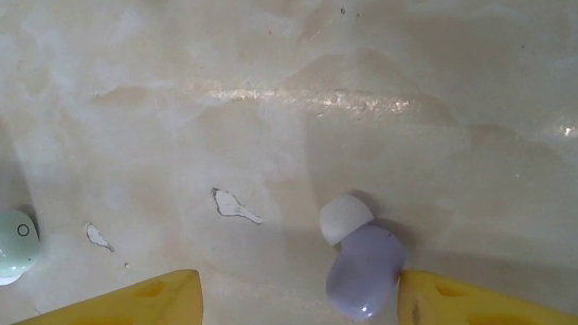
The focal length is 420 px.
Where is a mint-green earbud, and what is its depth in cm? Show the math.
Position in the image: (6, 246)
Edges: (6, 210), (14, 280)
Size in pixels = sqrt((14 - 6)^2 + (280 - 210)^2) = 70 px
Real size ≈ 2.4 cm
Depth = focal length * real size / size in pixels = 420 * 2.4 / 70 = 14.4 cm
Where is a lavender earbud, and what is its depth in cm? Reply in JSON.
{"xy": [364, 269], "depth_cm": 9.3}
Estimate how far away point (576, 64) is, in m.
0.083
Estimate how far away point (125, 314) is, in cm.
7.0
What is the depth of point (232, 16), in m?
0.110
